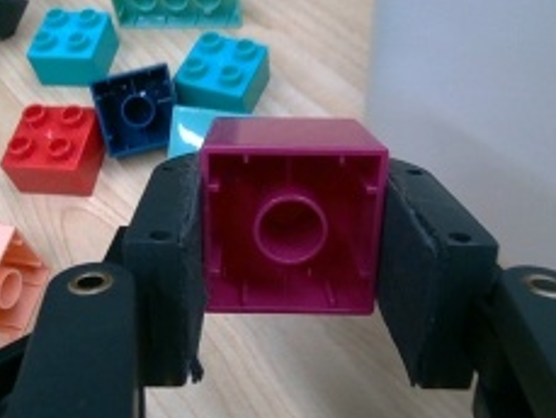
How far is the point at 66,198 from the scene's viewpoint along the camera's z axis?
208 millimetres

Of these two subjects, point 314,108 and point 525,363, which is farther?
point 314,108

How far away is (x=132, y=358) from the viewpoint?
0.189 ft

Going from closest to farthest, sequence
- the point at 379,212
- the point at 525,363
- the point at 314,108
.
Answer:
the point at 525,363 → the point at 379,212 → the point at 314,108

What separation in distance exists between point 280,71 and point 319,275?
0.158m

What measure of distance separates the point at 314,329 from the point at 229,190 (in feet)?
0.309

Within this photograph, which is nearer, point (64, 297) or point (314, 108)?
point (64, 297)

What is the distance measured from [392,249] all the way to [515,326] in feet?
0.089

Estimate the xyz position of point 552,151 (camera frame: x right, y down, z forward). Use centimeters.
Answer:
(6.5, -1.4, 12.8)

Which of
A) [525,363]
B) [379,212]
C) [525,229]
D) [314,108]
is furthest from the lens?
[314,108]

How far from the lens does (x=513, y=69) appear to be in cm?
12.3

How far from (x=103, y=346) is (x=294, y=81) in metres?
0.196

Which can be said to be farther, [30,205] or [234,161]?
[30,205]

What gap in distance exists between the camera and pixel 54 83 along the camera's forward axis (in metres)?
0.241

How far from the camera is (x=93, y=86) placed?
0.201 metres

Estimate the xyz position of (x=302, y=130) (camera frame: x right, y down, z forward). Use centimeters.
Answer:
(0.5, -1.6, 10.4)

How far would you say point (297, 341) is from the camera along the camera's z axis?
0.575 ft

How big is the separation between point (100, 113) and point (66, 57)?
45 mm

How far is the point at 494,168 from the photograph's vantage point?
150 mm

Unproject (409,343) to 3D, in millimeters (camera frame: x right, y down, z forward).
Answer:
(20, 21, 85)

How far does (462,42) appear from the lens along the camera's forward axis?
0.133 meters

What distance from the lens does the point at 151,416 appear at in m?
0.164

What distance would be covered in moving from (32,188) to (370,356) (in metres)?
0.143
